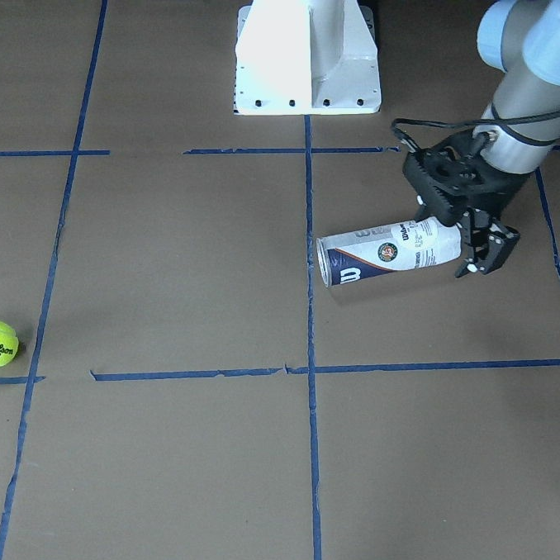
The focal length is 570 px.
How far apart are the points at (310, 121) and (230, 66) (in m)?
0.19
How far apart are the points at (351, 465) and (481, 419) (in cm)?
19.7
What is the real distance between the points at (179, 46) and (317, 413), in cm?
74.9
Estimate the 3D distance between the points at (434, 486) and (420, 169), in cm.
44.2
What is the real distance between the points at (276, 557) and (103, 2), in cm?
106.8
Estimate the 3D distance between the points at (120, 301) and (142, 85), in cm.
42.8
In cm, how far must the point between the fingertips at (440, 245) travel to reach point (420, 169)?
18.7
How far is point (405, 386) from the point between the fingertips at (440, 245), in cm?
22.2
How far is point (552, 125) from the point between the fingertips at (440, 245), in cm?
24.1
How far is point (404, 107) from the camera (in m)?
1.05
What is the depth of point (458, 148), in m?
0.57
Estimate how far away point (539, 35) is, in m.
0.47
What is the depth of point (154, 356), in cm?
83.3
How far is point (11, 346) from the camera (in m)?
0.79
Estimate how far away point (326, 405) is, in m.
0.81
